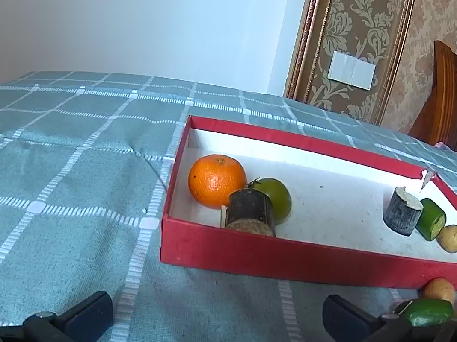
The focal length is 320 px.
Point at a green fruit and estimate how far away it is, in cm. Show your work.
Position in the image: (270, 187)
Opposite edges: (260, 178), (288, 214)
Size in the image = √((288 − 260)² + (214 − 178)²) = 46 px
Real size ≈ 3.3 cm
Depth = focal length × real size ÷ size in the image = 320 × 3.3 ÷ 46 = 23.0 cm
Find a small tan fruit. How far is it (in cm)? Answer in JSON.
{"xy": [451, 237], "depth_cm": 25.0}
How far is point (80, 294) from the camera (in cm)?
15.6
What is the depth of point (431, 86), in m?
1.010
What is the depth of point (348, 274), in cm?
19.1
